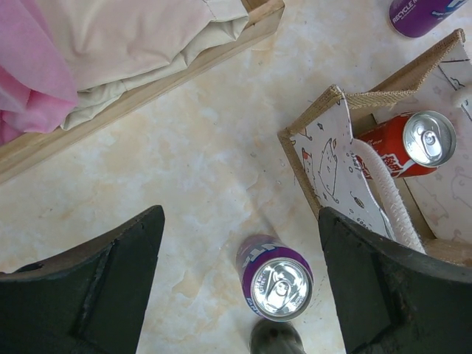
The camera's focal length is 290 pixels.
[request] Do you need to move left to be aligned with the purple Fanta can seen at [414, 18]? (Y/N)
[reply] N
[request] How much farther forward along the tool axis is the purple Fanta can seen at [414, 18] than the fingertips?
[reply] Around 12.0 in
